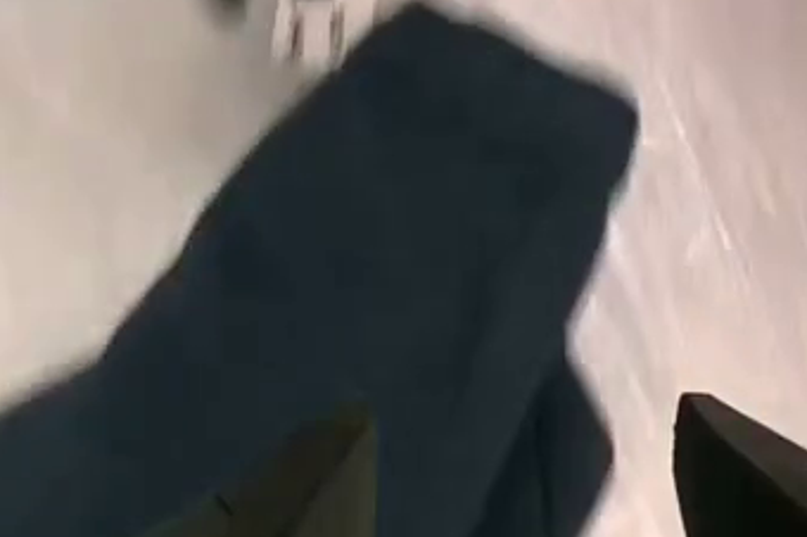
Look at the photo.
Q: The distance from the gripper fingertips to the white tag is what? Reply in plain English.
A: Estimated at 23.1 cm.
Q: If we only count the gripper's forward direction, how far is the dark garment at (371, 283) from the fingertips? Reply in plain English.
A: 16.2 cm forward.
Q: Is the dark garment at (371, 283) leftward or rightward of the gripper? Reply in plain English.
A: It's left for the dark garment at (371, 283).
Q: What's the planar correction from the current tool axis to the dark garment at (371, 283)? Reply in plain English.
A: You'd move 4.0 cm left and 3.5 cm down.
